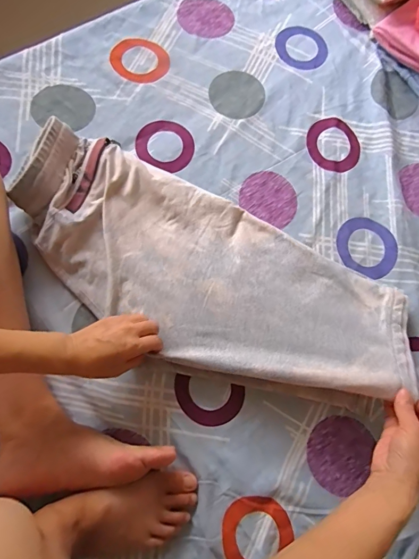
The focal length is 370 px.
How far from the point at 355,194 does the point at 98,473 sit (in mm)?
518

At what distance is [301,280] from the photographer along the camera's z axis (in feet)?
1.64

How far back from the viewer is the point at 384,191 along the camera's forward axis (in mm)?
569

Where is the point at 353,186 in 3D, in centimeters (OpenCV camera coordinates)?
(22.4, -14.5, 57.5)

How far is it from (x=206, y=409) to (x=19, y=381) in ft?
0.76

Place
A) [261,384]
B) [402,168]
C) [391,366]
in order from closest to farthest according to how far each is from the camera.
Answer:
[391,366]
[261,384]
[402,168]

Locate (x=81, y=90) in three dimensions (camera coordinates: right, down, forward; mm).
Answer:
(-208, -306, 604)

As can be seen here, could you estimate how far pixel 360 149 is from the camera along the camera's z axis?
592 millimetres

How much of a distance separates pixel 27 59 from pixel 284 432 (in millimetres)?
690

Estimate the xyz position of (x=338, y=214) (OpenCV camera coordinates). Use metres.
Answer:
(0.197, -0.099, 0.564)

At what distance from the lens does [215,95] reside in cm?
61.2

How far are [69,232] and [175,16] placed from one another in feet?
1.45

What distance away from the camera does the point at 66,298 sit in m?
0.52

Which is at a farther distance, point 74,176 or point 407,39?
point 407,39

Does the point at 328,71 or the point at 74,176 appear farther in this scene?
the point at 328,71

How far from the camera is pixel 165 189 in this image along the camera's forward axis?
528mm

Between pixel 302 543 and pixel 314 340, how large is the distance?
0.21 meters

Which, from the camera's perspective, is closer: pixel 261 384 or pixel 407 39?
pixel 261 384

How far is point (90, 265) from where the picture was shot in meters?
0.51

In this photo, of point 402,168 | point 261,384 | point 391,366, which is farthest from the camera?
point 402,168

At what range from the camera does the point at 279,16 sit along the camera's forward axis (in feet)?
2.15

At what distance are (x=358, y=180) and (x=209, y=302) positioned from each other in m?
0.31

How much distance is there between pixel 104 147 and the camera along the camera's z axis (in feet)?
1.76
